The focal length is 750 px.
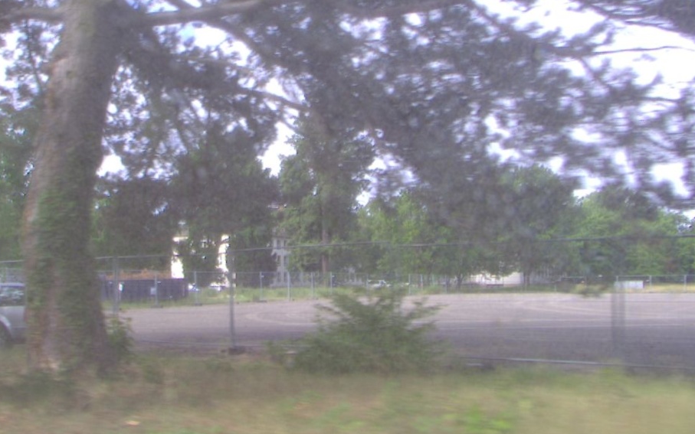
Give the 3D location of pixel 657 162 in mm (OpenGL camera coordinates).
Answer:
(3389, 553, -8874)

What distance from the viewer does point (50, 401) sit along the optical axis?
5.92 metres

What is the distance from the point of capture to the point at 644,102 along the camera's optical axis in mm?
8531

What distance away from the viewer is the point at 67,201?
8121 mm

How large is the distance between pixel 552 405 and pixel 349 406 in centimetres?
175

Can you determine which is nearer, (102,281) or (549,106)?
(102,281)

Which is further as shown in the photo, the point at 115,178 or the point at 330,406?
the point at 115,178

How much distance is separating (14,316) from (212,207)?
14.9 ft

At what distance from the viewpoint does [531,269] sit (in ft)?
32.7

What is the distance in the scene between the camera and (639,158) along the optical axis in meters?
8.73

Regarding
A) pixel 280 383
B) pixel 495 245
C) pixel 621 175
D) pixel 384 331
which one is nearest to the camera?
pixel 280 383

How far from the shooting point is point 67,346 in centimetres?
771

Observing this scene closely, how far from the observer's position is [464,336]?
63.1 ft

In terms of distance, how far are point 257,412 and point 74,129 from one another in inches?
165

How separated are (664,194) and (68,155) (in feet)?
22.7

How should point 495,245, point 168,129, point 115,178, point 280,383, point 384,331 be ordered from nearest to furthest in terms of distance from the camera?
point 280,383 → point 495,245 → point 384,331 → point 168,129 → point 115,178

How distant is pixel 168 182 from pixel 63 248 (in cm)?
1045

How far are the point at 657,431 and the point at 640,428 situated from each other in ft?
0.53

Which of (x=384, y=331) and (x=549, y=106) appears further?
(x=384, y=331)

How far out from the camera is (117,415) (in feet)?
19.3

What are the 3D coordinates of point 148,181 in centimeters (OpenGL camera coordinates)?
(-455, 79, -1688)

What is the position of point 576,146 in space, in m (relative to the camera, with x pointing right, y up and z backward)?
(2.61, 0.75, -9.16)

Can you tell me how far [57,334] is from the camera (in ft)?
25.3
